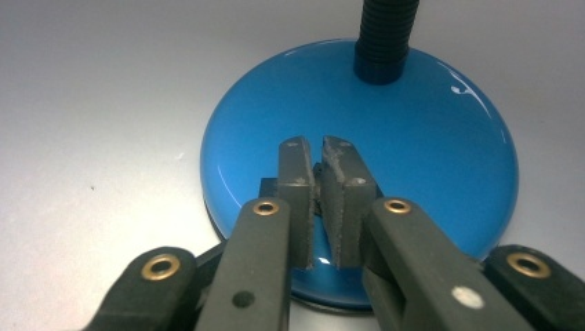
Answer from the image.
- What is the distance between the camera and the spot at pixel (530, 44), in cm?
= 19
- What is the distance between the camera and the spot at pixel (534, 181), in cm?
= 14
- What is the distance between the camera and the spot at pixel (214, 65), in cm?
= 20
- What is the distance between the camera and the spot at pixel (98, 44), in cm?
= 22
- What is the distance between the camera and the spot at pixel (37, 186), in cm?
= 15
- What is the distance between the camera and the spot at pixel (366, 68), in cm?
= 14
